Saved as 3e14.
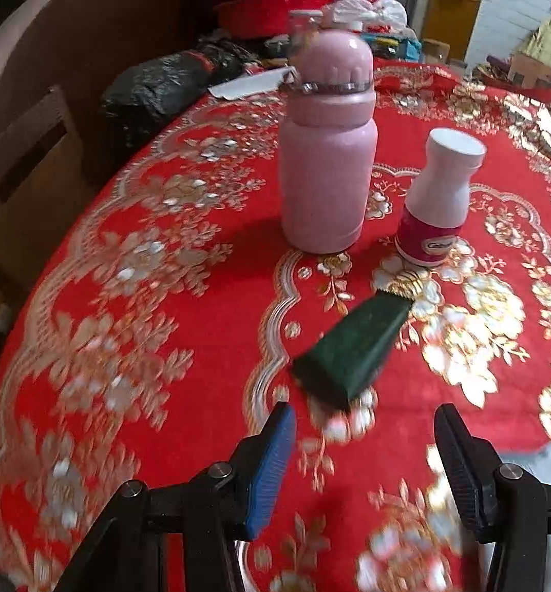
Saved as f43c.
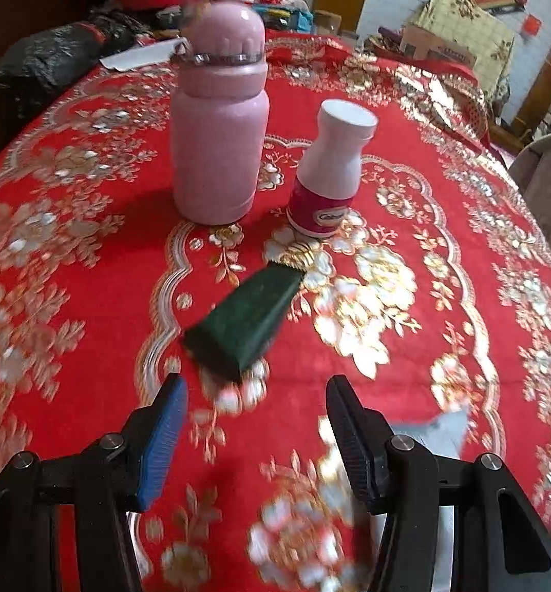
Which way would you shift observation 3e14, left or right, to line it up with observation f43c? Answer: Left
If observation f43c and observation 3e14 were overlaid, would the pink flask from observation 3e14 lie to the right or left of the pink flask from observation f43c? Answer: Right
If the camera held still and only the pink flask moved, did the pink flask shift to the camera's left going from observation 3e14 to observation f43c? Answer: Yes
